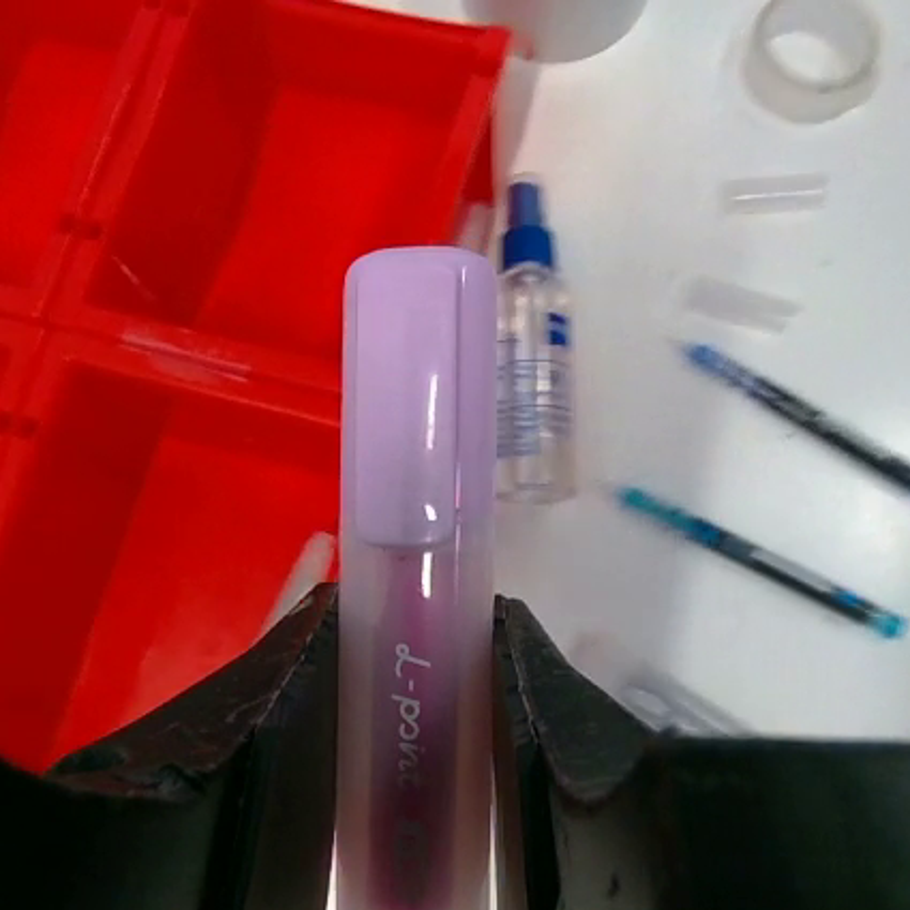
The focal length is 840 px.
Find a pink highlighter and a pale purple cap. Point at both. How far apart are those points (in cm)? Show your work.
Pink highlighter: at (418, 469), depth: about 12.1 cm
Pale purple cap: at (422, 300), depth: about 12.1 cm
Offset across the image: about 2.4 cm
Depth offset = 12.1 - 12.1 = 0.0 cm
Total distance = sqrt(offset across the image^2 + depth offset^2) = sqrt(2.4^2 + 0.0^2) = 2.4 cm
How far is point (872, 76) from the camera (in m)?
0.354
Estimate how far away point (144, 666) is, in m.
0.323
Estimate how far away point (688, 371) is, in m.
0.337
